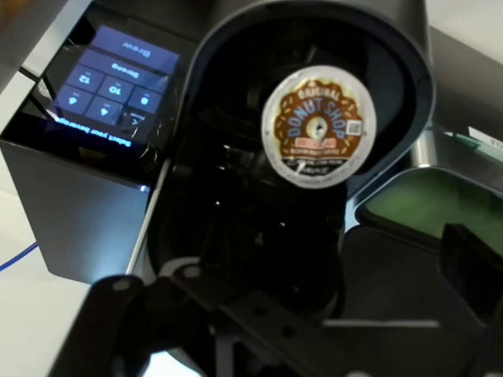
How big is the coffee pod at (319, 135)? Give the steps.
Real size ≈ 5.2 cm
Opposite edges: (319, 65), (319, 188)
Apparent size = 188 - 65 = 123 px
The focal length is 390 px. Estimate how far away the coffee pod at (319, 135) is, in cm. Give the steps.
Distance = focal length × real size / apparent size = 390 × 5.2 / 123 = 16.5 cm
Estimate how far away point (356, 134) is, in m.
0.168
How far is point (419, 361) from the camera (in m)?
0.085
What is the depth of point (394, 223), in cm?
43.5
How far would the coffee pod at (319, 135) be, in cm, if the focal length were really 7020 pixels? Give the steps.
Distance = focal length × real size / apparent size = 7020 × 5.2 / 123 = 296.8 cm
